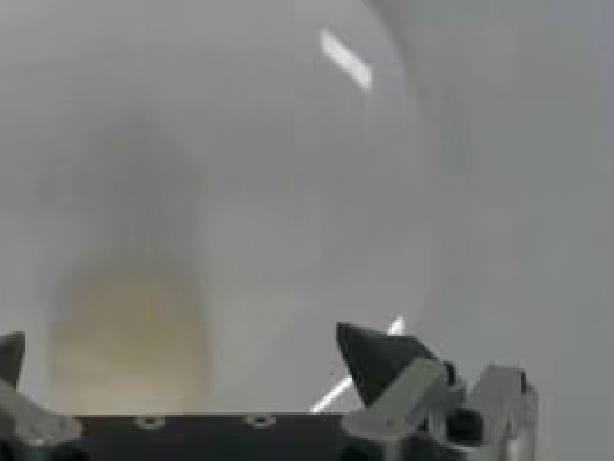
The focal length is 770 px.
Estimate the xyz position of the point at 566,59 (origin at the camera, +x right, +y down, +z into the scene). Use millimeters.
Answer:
(151, -103, 485)

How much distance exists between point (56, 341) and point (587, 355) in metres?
0.319

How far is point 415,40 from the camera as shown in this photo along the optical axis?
1.438 ft

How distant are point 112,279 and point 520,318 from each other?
24.3cm

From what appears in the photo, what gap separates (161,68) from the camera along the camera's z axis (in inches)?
14.46

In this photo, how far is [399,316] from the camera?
1.401 ft

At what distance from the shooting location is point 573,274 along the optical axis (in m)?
0.494

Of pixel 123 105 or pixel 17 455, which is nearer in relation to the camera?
pixel 17 455

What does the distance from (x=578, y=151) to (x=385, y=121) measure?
14.0 cm

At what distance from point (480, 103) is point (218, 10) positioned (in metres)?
0.167

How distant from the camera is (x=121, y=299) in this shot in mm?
367

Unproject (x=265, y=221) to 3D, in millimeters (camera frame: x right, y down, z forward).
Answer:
(-23, -5, 398)

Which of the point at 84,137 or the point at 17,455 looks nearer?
the point at 17,455

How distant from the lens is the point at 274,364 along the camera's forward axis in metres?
0.403

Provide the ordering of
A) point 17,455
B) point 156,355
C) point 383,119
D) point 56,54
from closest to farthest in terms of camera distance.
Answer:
point 17,455, point 56,54, point 156,355, point 383,119

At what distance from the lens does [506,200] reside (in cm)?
47.0

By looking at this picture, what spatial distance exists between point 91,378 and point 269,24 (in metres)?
0.198

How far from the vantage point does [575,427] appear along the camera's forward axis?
501 millimetres

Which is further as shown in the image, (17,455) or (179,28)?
(179,28)

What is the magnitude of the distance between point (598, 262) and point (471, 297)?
0.094 meters

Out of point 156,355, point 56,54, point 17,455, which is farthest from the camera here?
point 156,355

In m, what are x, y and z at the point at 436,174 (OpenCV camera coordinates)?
(0.069, -0.032, 0.446)

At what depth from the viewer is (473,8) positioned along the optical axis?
455mm
